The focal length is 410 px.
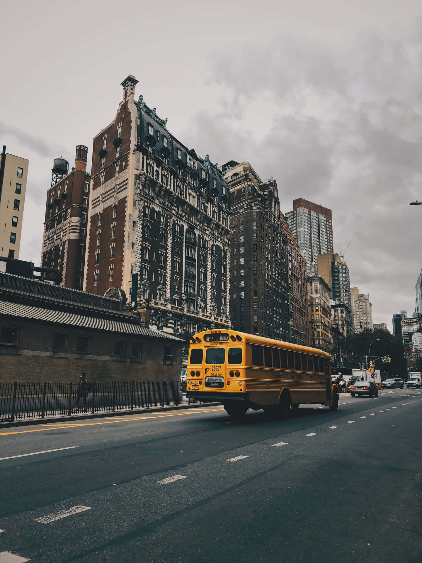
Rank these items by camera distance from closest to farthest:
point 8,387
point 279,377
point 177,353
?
point 279,377
point 8,387
point 177,353

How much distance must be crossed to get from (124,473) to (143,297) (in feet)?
158

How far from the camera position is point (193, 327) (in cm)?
6275

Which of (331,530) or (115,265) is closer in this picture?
(331,530)

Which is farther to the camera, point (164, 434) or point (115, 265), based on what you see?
point (115, 265)

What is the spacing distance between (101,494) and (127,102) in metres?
65.6

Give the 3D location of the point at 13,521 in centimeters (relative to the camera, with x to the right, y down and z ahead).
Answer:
(-242, 293, 498)

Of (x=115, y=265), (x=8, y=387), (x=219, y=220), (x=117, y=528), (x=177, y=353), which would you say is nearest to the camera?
(x=117, y=528)

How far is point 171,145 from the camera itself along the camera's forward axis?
219ft

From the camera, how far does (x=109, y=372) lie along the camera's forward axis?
26.9 meters

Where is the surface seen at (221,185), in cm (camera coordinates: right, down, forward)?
(212, -1847, 7869)

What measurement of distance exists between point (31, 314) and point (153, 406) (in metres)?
8.66

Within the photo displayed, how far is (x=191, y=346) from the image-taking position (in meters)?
17.0

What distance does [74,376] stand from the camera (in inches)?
963

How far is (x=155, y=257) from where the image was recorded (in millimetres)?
59031

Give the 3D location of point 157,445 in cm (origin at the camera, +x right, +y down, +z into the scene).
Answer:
(-138, 420, 1043)

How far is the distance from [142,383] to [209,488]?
71.1ft

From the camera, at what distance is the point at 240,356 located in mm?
15234

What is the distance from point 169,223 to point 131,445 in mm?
53896

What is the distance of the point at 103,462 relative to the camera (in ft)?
27.3

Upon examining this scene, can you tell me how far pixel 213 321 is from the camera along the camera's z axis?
66938 mm

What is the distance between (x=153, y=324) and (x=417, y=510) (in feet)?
165

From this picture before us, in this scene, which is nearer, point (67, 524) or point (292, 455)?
point (67, 524)
